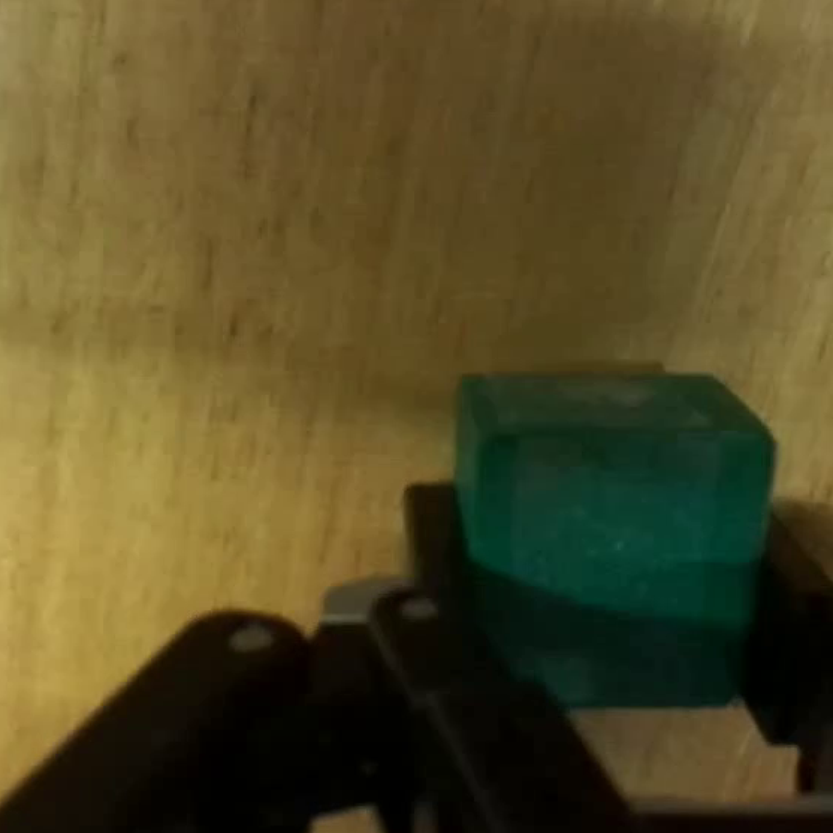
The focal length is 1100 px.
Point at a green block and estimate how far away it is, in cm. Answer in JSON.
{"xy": [613, 539], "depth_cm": 14.0}
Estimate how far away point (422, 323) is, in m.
0.17
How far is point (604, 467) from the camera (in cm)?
13.7
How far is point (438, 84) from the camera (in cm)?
16.2
